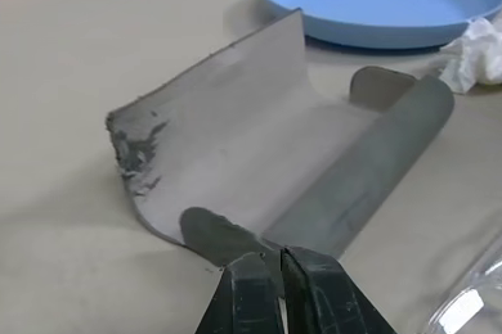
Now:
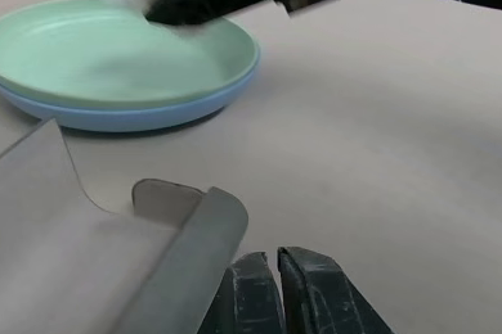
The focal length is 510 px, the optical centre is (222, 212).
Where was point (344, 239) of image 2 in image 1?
out of view
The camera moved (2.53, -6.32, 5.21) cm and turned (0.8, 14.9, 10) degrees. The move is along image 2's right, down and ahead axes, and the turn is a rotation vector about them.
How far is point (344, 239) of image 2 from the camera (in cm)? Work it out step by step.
Match in image 1: out of view, so can't triangulate
Estimated depth ≈ 23.6 cm
